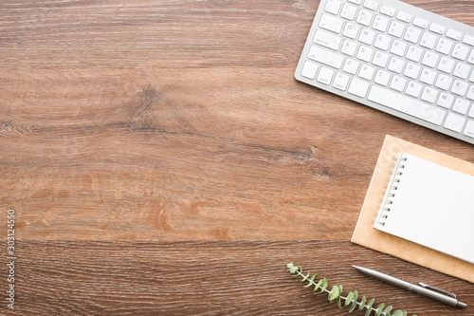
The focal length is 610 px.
The scene depth at the pen clip near (437, 289) is 70.4 cm.
The plant stem near (342, 297) has a depth from the camera of 70.4 cm.
The silver pen near (415, 288) has a depth from the camera of 70.1 cm.
The scene depth at the notebook spiral binding near (390, 190) is 71.0 cm.
The silver pen near (415, 288) lies at a distance from the pen clip near (437, 289) of about 2.7 cm.
From the keyboard key near (407, 104) to the plant stem near (342, 297) it is 23.7 cm.
The scene depth at the keyboard key near (407, 104) is 71.1 cm.
